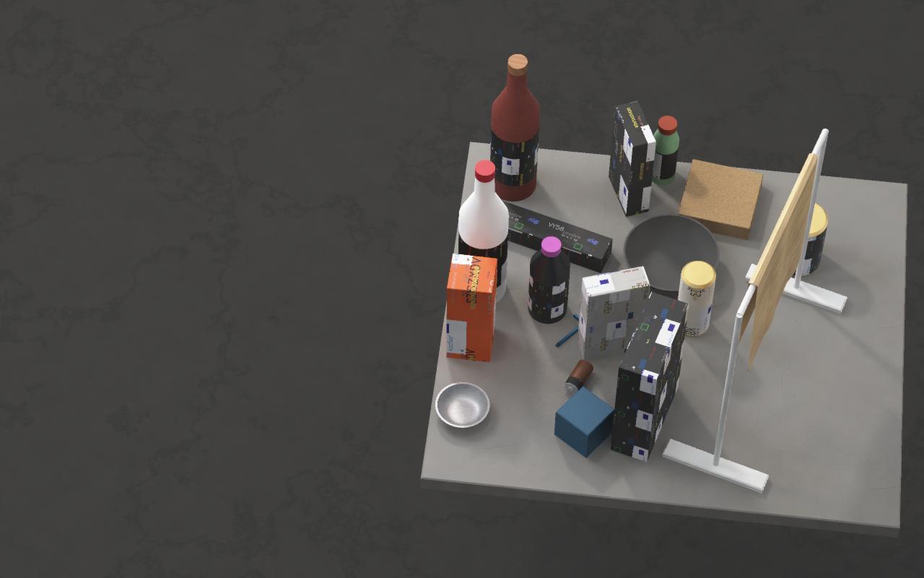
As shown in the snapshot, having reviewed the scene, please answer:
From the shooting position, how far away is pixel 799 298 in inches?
166.36

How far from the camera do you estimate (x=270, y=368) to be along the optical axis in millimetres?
4969

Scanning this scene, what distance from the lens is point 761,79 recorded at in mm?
5392

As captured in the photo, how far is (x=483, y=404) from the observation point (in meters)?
4.09

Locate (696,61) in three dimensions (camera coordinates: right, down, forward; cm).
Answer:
(47.4, -45.8, 541.9)

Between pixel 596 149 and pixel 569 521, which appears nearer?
pixel 569 521

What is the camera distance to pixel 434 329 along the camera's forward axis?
5025 millimetres

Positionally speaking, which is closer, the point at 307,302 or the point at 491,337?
the point at 491,337

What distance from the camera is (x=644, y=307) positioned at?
13.377ft

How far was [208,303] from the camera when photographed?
5.05 m

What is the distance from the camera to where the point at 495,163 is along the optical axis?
428.3cm

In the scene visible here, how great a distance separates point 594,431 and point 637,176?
0.46 metres

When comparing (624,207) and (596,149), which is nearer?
(624,207)

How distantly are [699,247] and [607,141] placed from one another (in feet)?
3.47

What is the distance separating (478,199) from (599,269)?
307mm

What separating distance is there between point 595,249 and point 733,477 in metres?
0.45

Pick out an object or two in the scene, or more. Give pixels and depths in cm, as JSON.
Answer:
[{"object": "can", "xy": [697, 295], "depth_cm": 409.4}]

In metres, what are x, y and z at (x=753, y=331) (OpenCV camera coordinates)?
(0.419, 0.061, 3.847)
